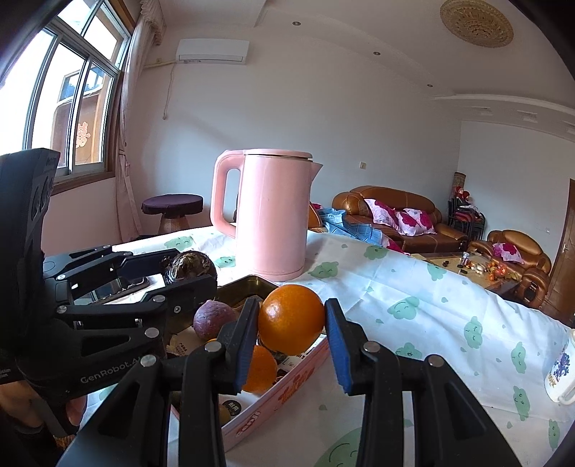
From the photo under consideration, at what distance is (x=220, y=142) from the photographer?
2.14 meters

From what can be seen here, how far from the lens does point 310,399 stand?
0.18 m

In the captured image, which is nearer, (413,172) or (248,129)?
(248,129)

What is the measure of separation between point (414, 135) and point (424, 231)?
1653 mm

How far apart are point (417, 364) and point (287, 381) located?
0.13 m

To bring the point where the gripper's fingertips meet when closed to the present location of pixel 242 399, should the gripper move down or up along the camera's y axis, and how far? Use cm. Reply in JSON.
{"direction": "down", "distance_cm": 10.8}

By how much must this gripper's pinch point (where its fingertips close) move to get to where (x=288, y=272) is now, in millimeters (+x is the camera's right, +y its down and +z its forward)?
(-4, 8, 271)

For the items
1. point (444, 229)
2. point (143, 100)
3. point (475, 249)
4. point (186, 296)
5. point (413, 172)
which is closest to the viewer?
point (186, 296)

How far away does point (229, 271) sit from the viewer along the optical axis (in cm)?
40.5

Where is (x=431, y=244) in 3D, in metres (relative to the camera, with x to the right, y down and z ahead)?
(1.734, -0.037, 2.308)

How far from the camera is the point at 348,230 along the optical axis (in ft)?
4.85

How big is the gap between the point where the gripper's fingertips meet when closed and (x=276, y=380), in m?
0.12

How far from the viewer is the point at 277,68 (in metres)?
1.97

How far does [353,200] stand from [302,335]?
259.3 centimetres

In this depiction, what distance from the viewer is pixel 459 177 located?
3.34 m

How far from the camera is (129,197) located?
5.717ft

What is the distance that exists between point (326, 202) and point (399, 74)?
2.55 meters

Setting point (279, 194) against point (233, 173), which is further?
point (233, 173)

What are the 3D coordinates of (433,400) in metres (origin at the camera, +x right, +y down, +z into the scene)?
(0.045, 0.048, 0.045)

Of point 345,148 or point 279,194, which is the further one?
point 345,148

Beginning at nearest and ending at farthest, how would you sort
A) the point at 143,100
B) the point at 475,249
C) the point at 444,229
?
the point at 143,100 → the point at 475,249 → the point at 444,229

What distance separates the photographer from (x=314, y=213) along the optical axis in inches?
52.97

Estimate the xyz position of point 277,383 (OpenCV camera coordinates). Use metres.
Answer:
(-0.010, 0.107, 0.151)

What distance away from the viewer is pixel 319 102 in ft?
7.48

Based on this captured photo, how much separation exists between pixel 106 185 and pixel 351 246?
2118 millimetres

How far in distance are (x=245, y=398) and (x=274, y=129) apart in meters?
2.57

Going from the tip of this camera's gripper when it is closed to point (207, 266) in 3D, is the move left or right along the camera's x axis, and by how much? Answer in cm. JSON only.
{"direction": "left", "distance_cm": 6.2}
